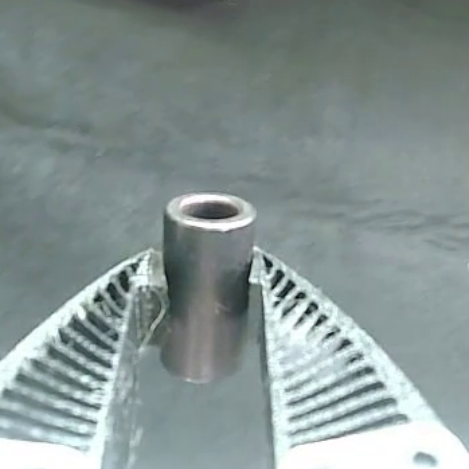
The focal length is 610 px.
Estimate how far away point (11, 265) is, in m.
0.23
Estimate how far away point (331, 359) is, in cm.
9.7
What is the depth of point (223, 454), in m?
0.22
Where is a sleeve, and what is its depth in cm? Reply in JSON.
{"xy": [208, 297], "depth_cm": 12.1}
